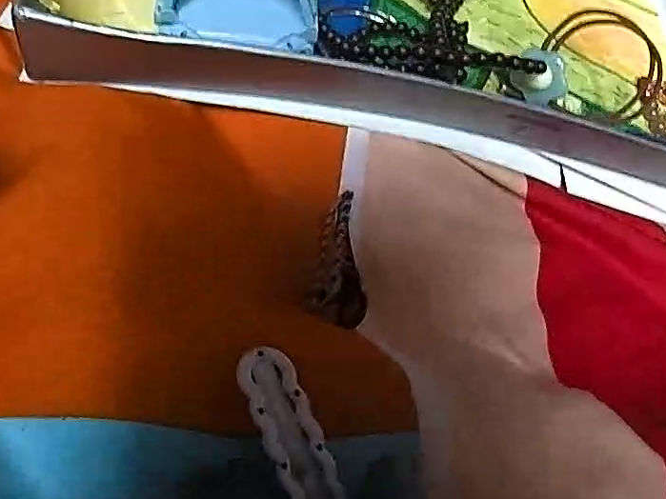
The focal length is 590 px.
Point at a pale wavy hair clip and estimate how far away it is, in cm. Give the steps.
Pixel: (295, 448)
Endpoints: (279, 482), (336, 462)
Apparent size = √((336 - 279)² + (482 - 462)²) = 60 px
Physical size ≈ 1.2 cm
Depth = focal length · physical size / apparent size = 590 · 1.2 / 60 = 11.8 cm
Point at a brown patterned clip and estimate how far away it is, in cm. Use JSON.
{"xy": [338, 267], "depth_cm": 16.5}
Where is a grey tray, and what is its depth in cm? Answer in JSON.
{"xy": [353, 105], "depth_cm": 20.0}
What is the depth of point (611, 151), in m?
0.217
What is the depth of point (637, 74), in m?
0.253
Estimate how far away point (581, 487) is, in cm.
14.4
